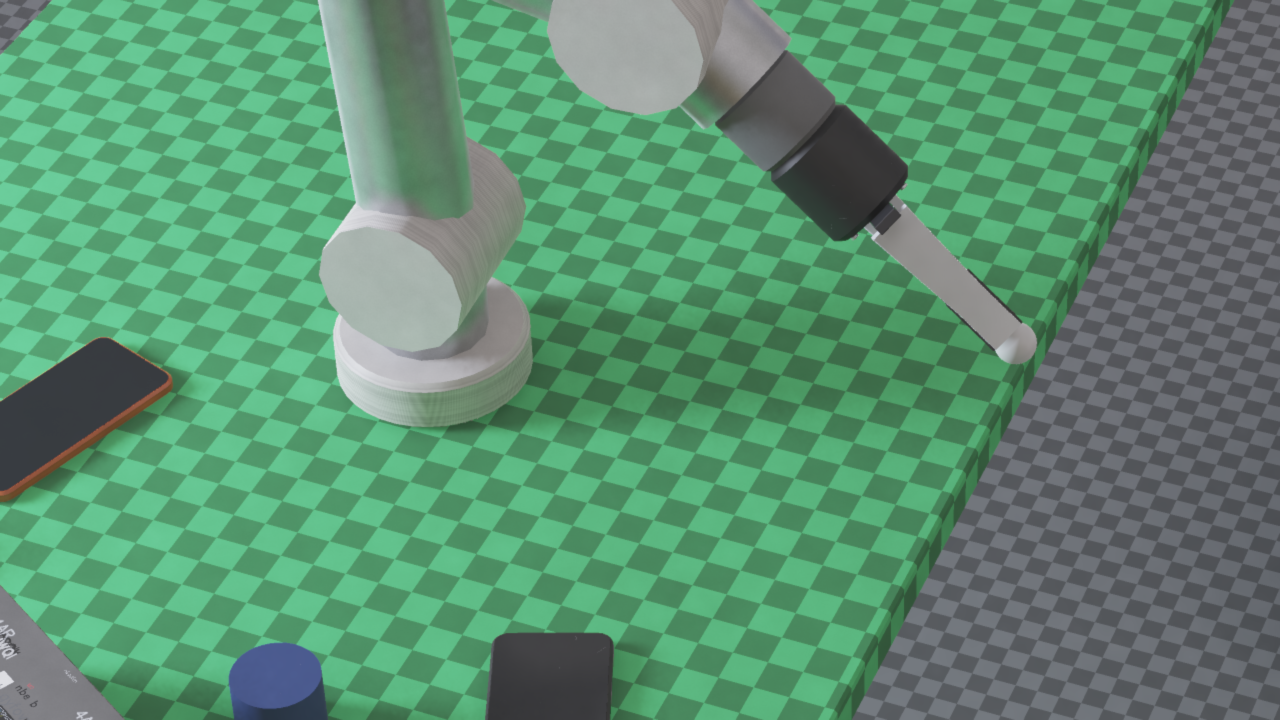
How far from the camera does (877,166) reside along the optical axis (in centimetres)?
205.1

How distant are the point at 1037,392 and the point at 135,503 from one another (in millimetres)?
1527

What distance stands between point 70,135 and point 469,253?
1.380 feet

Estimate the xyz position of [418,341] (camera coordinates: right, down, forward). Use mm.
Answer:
(-131, -11, 2195)

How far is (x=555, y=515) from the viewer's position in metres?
2.169

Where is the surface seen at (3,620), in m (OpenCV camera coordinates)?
(-0.344, 0.141, 2.012)

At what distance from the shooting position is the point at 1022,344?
208.0cm

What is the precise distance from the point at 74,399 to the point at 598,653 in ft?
1.292

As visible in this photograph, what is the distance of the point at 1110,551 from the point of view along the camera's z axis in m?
3.385

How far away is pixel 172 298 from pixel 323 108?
0.214m

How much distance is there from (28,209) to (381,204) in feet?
1.165

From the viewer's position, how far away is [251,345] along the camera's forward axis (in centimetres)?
229.8

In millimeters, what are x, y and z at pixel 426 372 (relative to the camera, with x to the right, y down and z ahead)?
(-127, 7, 2218)

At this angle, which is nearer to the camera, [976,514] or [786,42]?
[786,42]

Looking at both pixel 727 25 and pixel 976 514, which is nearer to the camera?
pixel 727 25

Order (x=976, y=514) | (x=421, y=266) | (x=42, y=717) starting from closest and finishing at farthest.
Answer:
(x=42, y=717)
(x=421, y=266)
(x=976, y=514)

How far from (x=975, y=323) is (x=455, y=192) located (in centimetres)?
31.8

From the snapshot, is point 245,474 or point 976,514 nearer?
point 245,474

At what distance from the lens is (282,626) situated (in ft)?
6.910

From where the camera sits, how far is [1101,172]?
2.401 metres

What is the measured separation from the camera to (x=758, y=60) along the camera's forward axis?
6.671 ft

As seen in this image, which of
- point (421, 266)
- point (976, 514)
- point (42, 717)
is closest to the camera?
point (42, 717)

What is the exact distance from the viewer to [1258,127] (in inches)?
152.22
